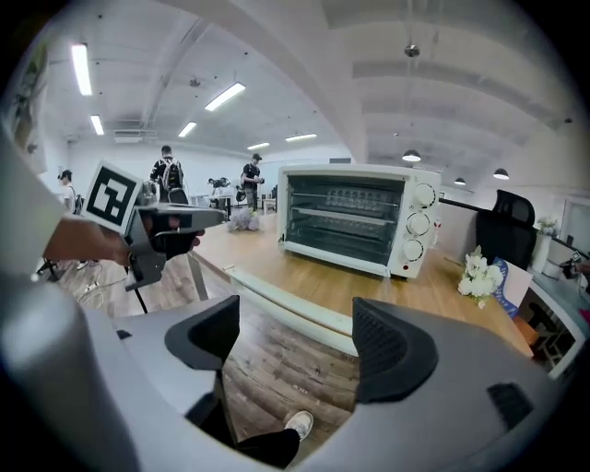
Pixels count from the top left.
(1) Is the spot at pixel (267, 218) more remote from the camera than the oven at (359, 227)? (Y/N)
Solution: Y
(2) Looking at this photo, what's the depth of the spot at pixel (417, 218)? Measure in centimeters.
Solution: 24.5
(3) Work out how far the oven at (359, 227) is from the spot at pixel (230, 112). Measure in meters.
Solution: 5.490
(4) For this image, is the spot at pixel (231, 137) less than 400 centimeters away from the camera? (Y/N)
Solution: N
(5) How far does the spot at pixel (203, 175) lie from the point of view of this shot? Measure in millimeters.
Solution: 4937
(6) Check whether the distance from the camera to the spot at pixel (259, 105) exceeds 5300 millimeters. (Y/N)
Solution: N
